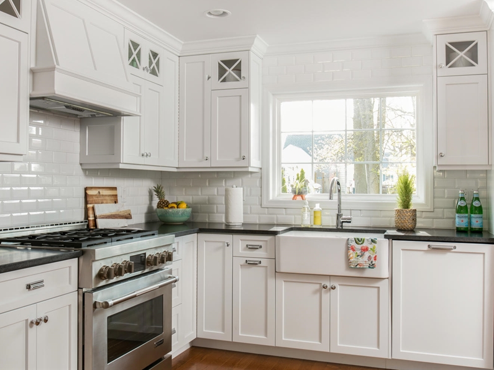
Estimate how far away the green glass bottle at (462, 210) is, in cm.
343.9
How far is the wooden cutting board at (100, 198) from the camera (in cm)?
345.9
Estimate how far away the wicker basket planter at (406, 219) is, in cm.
354.9
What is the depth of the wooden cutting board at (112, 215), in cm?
352.7
